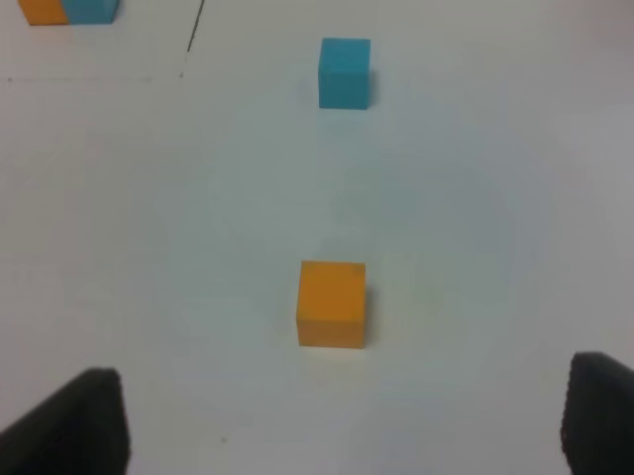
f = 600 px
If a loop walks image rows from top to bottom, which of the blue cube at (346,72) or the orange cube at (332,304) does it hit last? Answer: the orange cube
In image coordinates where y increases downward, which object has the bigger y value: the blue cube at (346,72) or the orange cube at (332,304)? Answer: the orange cube
